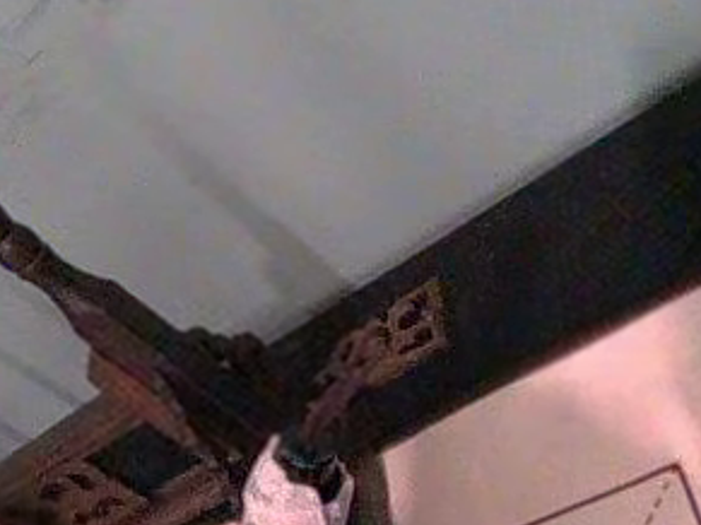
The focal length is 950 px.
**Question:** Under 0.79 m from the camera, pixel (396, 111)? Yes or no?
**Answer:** Yes.

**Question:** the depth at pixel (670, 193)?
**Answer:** 0.339 m.

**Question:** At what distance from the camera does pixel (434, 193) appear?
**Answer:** Close to 0.398 m.

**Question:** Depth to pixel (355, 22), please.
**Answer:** It's about 0.342 m away.

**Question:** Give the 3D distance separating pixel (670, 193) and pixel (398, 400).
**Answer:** About 0.120 m.

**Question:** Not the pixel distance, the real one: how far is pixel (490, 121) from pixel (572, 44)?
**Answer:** Straight line: 0.041 m.

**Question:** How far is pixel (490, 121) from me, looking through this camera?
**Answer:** Around 0.376 m.

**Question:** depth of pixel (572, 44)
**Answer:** 0.357 m.

